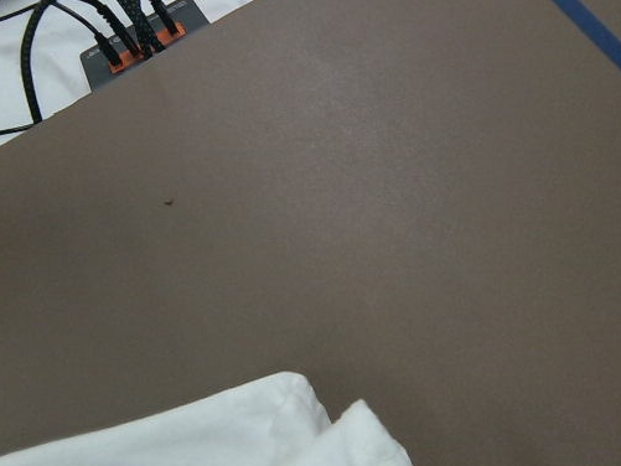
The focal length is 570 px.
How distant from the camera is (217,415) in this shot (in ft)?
0.769

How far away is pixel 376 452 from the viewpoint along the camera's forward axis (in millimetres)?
207

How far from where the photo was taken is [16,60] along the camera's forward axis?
1.453 ft

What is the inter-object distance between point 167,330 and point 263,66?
13.8 centimetres

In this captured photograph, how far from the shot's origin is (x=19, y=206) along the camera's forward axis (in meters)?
0.282

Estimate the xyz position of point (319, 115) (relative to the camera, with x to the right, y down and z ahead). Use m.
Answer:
(0.004, -0.057, 0.275)

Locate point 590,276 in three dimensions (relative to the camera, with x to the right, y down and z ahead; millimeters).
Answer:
(114, 18, 235)

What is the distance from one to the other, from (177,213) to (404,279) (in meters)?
0.109

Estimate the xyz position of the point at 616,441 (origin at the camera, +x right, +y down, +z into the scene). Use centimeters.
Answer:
(11.3, 7.7, 21.6)

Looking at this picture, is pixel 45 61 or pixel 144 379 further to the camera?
pixel 45 61

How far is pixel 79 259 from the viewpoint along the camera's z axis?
0.881 feet

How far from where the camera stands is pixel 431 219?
0.825 feet

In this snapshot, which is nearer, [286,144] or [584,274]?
[584,274]

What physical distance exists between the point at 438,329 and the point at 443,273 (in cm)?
2.4

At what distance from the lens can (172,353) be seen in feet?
0.817

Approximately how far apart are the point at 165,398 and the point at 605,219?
0.199 metres

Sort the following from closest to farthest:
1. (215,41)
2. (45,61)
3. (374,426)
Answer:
1. (374,426)
2. (215,41)
3. (45,61)

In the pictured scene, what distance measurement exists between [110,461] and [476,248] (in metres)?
0.174

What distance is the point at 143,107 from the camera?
290 mm

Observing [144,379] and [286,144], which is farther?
[286,144]

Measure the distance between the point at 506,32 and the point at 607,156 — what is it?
0.077 metres

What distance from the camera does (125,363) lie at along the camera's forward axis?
0.822ft

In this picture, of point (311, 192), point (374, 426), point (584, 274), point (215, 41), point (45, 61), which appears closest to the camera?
point (374, 426)
